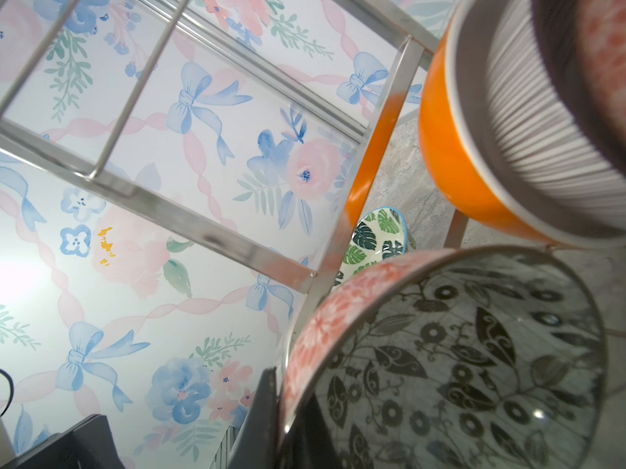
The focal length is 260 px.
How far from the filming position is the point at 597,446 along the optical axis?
110 mm

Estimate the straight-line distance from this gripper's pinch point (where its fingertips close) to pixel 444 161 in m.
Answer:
0.108

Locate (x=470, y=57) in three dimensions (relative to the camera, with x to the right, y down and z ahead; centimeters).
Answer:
(5.9, -6.3, 10.8)

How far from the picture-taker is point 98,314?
0.500 meters

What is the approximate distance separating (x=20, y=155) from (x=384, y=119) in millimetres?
174

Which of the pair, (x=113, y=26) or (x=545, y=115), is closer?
(x=545, y=115)

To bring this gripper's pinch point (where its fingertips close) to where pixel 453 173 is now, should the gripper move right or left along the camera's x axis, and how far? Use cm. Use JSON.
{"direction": "right", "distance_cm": 7.0}

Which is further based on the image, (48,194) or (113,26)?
(113,26)

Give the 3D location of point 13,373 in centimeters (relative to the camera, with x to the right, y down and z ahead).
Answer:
(-59.2, 25.9, 45.9)

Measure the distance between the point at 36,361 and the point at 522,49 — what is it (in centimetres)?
78.4

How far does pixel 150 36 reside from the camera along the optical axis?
0.506 m

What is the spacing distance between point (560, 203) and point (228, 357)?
0.640 meters

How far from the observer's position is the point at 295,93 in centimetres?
58.3

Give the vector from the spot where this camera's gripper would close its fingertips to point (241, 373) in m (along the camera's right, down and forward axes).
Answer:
(-0.162, 0.262, 0.520)

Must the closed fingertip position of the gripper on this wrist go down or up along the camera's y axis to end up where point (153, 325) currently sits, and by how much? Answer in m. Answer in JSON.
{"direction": "down", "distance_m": 0.136}

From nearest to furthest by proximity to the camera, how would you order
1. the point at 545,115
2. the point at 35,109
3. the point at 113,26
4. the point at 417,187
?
the point at 545,115, the point at 417,187, the point at 35,109, the point at 113,26

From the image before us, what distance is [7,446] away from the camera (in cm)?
15.5

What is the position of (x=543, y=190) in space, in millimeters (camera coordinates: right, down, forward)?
(79, -14, 101)

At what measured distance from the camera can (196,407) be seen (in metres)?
0.587

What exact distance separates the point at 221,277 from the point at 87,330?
284 millimetres

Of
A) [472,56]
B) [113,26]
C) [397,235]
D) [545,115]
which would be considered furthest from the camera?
[113,26]

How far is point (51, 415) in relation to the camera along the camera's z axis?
0.487 m

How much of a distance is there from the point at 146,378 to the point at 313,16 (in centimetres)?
72.7

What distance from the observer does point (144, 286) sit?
52.6 centimetres

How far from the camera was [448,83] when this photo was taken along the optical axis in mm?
106

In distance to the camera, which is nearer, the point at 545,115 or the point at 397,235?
the point at 545,115

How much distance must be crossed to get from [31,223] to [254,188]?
0.433 metres
